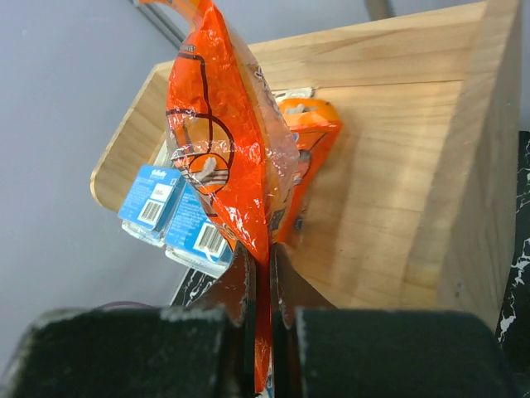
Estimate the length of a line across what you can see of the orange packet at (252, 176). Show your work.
True size ~ 4.3 cm
Opposite edges: (199, 196), (297, 160)
Apparent size = sqrt((297 - 199)**2 + (196 - 160)**2) = 104 px
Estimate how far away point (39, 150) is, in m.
0.658
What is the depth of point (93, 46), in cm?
68.4
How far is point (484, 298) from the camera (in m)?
0.290
